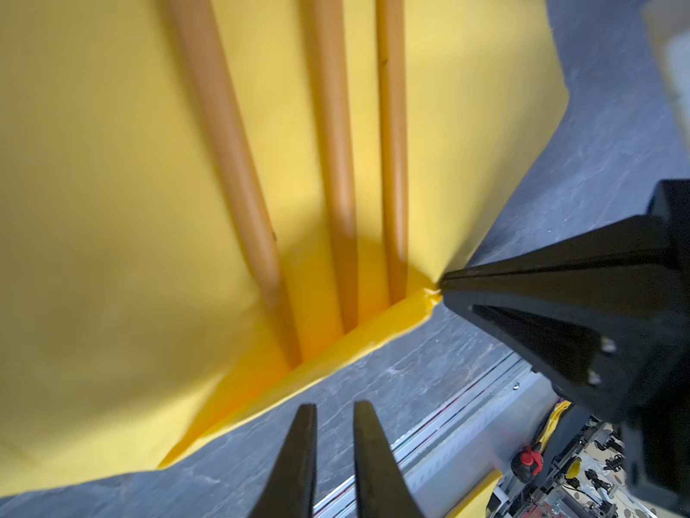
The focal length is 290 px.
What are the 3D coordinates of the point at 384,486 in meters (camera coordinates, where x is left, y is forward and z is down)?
(-0.008, 0.063, 0.045)

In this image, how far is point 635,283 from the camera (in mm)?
97

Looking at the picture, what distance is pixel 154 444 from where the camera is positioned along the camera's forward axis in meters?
0.10

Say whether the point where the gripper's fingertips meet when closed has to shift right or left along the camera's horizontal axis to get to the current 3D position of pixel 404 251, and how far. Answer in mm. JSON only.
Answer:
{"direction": "right", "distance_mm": 30}

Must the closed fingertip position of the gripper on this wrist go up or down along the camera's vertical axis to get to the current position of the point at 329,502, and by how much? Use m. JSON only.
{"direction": "down", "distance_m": 0.109}

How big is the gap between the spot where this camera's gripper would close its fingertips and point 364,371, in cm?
6.2

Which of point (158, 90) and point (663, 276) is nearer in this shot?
point (158, 90)

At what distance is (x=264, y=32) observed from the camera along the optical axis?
0.06 meters

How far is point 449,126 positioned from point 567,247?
0.07 meters

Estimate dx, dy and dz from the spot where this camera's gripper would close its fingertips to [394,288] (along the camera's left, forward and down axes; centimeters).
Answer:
(-2.7, 3.3, -3.8)

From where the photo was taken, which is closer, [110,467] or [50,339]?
[50,339]

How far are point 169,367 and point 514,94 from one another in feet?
0.52

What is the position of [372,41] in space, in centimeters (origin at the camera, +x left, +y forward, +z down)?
(-0.7, 7.8, -5.5)

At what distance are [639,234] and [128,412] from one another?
0.18 metres

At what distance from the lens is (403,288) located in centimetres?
13.0

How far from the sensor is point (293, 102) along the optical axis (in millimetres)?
73

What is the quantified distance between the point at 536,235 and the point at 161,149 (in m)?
0.21

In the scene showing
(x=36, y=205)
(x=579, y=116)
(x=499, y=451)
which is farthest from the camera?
(x=499, y=451)

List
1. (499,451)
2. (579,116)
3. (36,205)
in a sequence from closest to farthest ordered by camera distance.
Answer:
(36,205), (579,116), (499,451)

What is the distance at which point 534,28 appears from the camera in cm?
11.0

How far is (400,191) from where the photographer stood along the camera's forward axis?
0.10 meters

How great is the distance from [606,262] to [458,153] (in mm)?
64

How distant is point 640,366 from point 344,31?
5.15 inches

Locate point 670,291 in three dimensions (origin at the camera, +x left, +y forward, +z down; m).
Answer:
(-0.095, 0.090, 0.009)

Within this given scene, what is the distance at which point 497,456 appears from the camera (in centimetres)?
47.7

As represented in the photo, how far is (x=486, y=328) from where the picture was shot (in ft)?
0.48

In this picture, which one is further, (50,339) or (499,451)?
(499,451)
